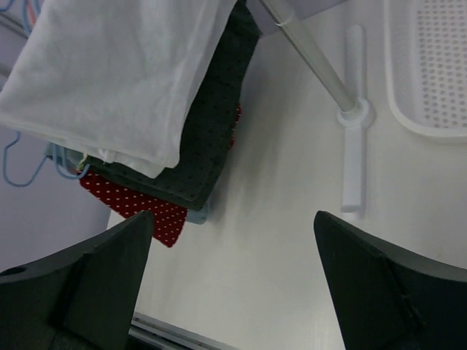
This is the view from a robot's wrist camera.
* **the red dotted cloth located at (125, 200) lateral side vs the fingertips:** left
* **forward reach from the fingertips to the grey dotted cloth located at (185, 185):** 7.0 inches
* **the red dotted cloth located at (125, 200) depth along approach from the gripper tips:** 6.1 inches
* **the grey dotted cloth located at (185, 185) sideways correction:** left 2.8 inches
